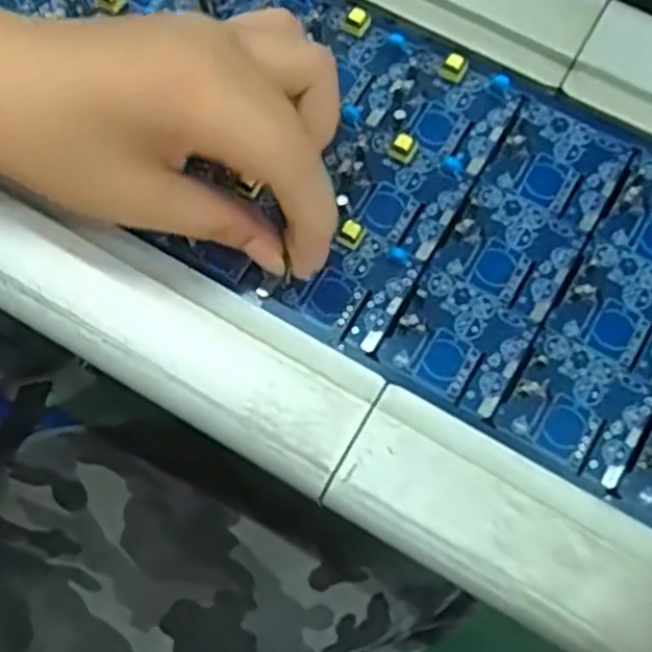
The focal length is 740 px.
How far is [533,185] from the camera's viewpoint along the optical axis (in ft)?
0.992

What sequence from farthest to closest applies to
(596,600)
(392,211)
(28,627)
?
(28,627) → (392,211) → (596,600)

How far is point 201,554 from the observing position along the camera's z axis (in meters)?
0.407

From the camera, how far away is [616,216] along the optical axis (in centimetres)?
29.7

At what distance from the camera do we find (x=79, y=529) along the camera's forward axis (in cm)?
40.9

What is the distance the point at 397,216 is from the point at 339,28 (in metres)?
0.091

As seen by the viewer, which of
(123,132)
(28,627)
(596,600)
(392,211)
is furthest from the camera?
(28,627)

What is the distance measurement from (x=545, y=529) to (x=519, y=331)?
7.4cm

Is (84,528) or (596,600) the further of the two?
(84,528)

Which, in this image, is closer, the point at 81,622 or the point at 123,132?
the point at 123,132

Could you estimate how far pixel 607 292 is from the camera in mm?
289

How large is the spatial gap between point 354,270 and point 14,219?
0.136 m

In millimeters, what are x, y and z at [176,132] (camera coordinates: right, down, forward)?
(-44, -57, 220)

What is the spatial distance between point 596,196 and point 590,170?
0.012m

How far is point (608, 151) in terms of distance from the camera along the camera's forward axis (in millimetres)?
304

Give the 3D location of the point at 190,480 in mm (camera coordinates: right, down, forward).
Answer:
(-79, 90, 432)

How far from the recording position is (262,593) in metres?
0.405

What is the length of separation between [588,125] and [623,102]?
0.65 inches

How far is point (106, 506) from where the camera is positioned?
419mm

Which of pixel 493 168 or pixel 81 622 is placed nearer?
pixel 493 168

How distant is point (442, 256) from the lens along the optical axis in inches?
11.64

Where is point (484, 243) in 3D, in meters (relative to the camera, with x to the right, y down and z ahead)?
(0.063, -0.033, 0.296)

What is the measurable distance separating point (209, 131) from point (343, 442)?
11.6cm
